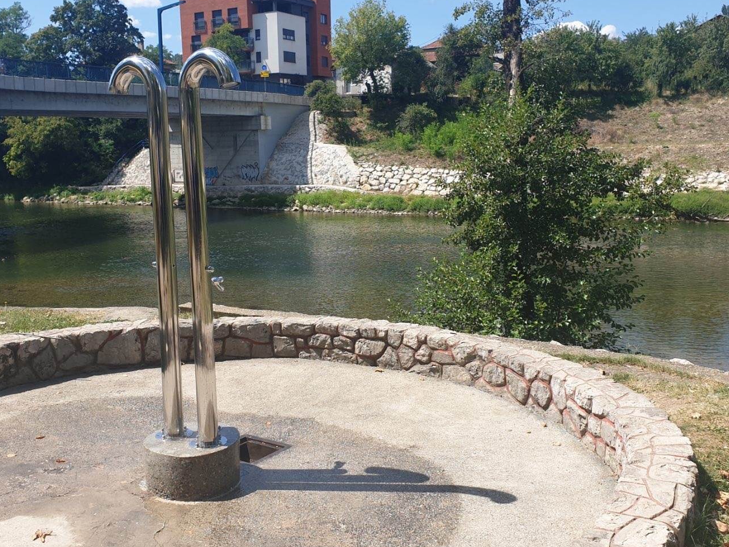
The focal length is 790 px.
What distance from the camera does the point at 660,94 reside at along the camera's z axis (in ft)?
155

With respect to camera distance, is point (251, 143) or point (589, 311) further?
point (251, 143)

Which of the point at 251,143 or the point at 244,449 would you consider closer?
the point at 244,449

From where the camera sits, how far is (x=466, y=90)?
161 feet

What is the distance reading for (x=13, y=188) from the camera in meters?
53.3

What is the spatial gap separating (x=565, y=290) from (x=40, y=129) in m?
47.3

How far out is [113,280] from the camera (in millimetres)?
20210

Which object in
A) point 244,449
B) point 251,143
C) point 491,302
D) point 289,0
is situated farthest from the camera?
point 289,0

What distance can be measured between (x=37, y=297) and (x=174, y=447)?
47.0ft

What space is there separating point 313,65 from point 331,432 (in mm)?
70390

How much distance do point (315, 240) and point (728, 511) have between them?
2385 cm

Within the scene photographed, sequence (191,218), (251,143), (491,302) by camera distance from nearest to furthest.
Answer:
(191,218)
(491,302)
(251,143)

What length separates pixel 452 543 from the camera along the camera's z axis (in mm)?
4438

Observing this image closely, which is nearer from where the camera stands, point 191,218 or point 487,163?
point 191,218

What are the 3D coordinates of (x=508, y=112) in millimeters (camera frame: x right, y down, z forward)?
(2039, -2286, 11317)

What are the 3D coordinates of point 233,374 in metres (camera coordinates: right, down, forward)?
(-1.26, 0.97, 7.57)

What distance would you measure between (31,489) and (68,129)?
50.9 meters

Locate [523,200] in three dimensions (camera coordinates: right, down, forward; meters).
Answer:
(2.13, -0.98, 10.69)

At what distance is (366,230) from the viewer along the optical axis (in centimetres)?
3074

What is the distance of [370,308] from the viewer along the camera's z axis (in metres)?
15.9

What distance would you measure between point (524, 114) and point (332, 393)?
5635mm

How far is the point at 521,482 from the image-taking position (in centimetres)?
527

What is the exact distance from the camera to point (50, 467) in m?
5.40
